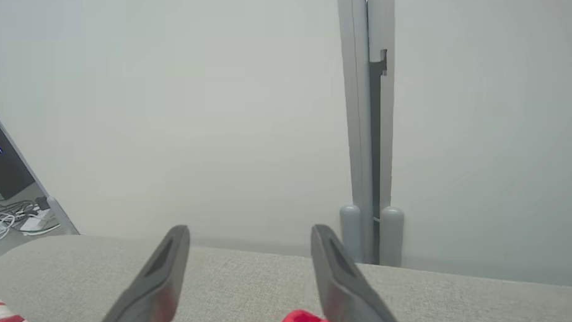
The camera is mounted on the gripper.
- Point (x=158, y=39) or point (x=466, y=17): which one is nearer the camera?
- Point (x=466, y=17)
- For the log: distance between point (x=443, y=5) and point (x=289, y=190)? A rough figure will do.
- Roughly 37 cm
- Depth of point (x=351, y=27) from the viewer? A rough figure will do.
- Roughly 47 cm
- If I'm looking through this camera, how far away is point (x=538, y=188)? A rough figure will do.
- Roughly 49 cm
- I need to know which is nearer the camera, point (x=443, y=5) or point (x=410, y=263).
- Point (x=443, y=5)
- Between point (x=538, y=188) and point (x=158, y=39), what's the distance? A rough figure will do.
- Roughly 66 cm
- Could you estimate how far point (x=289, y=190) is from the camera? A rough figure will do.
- Roughly 63 cm
